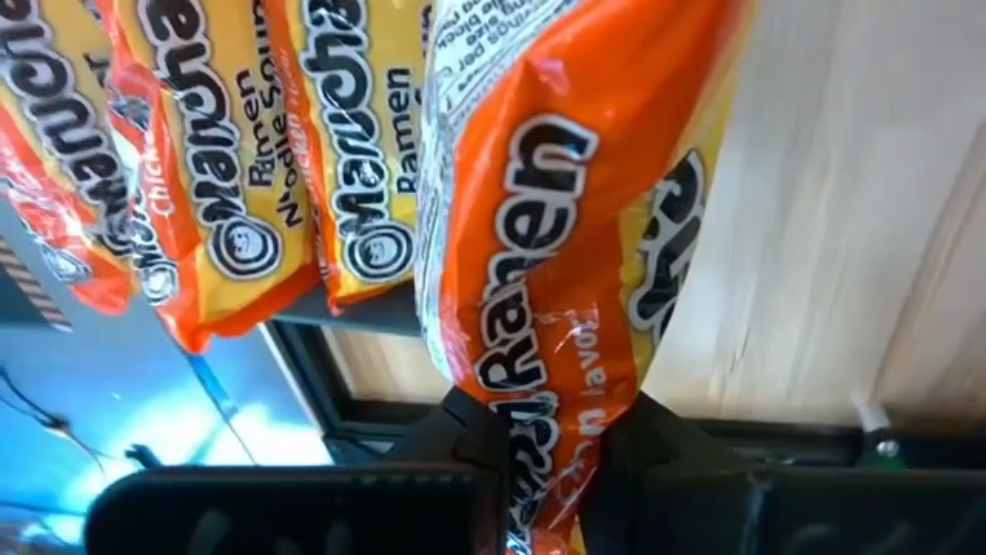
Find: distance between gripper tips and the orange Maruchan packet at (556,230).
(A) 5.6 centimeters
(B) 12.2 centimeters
(A)
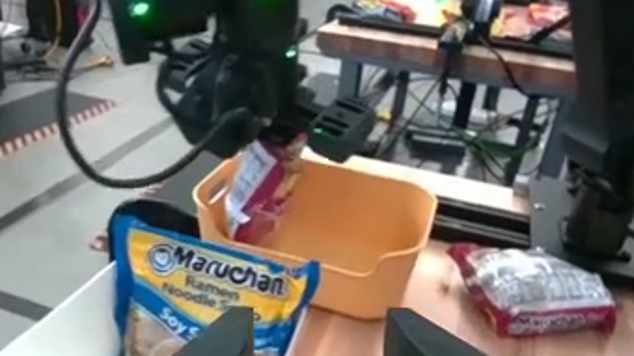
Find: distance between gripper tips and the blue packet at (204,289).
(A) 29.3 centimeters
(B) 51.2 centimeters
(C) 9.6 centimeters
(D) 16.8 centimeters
(A)
